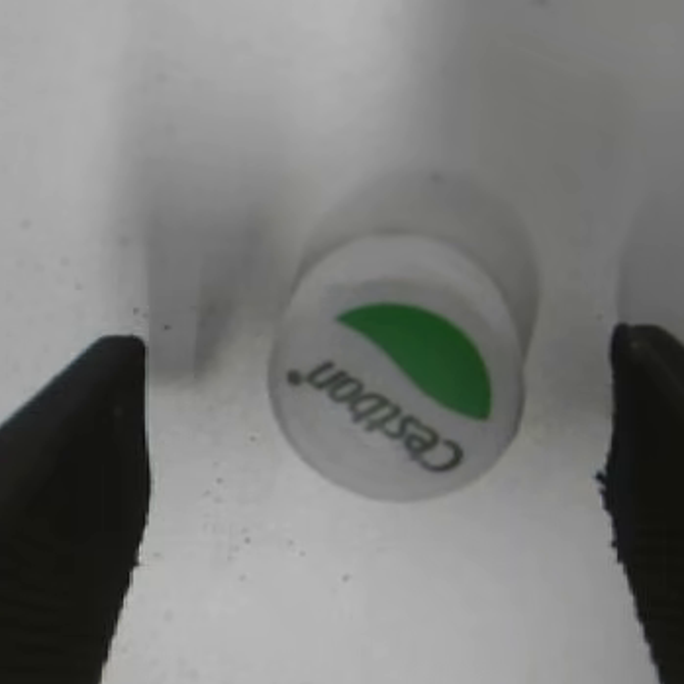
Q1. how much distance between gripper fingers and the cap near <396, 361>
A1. 0.6 in

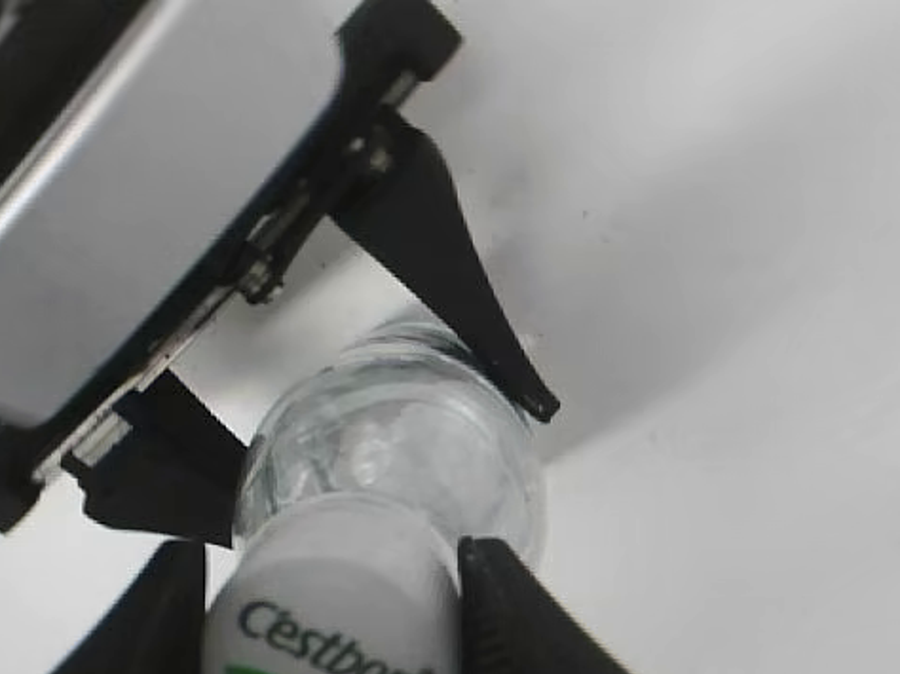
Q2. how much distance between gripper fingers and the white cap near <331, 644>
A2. 0.8 in

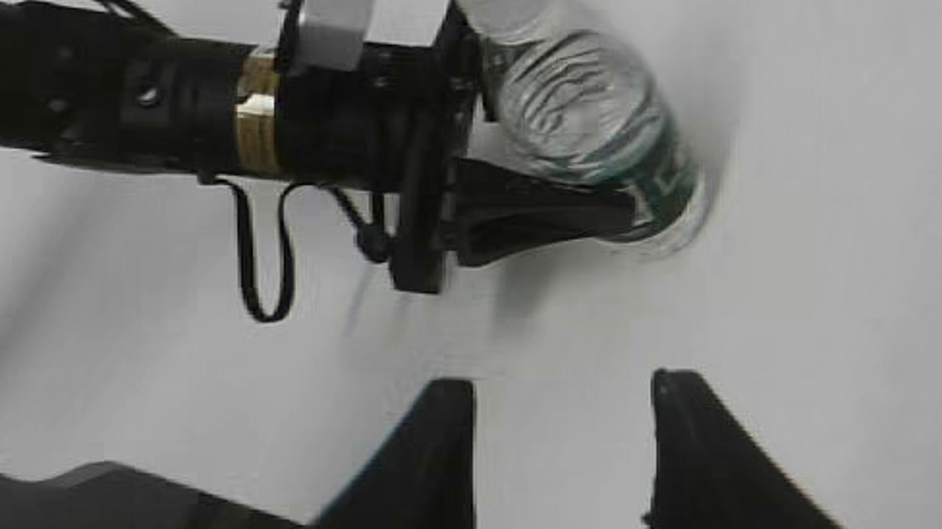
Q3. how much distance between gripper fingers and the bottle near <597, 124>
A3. 9.1 in

